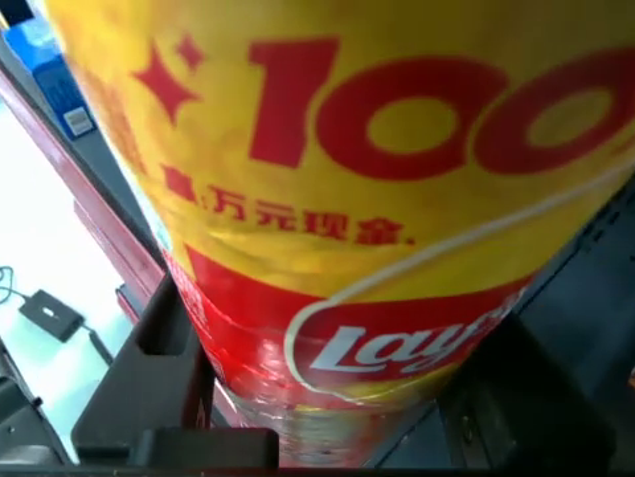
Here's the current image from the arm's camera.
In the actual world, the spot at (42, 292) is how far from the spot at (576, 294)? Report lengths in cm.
approx. 145.4 centimeters
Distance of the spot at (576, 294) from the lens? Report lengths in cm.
approx. 36.4 centimeters
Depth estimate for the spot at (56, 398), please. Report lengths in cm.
approx. 118.4 centimeters
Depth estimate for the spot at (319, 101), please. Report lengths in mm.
approx. 37 millimeters
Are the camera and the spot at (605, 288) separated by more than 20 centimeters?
yes
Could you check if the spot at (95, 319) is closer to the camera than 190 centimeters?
yes
